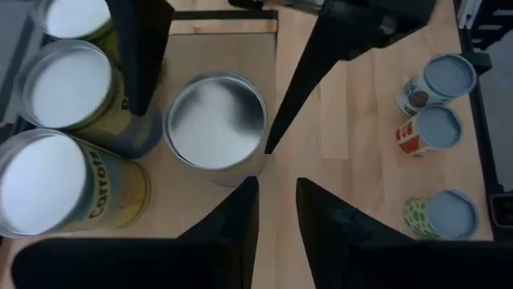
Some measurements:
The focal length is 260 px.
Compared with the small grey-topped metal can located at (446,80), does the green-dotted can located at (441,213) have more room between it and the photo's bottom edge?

No

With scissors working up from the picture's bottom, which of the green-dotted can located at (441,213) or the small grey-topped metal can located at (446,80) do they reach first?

The green-dotted can

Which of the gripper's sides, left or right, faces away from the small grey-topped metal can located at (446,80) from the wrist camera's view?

Left

